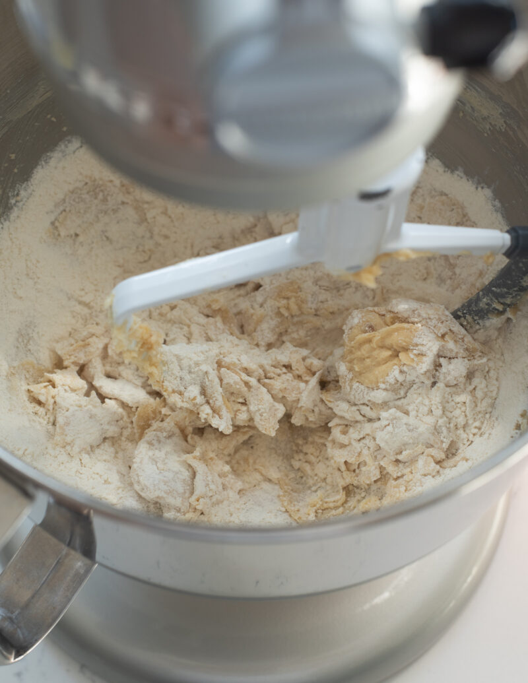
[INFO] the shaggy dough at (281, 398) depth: 425 mm.
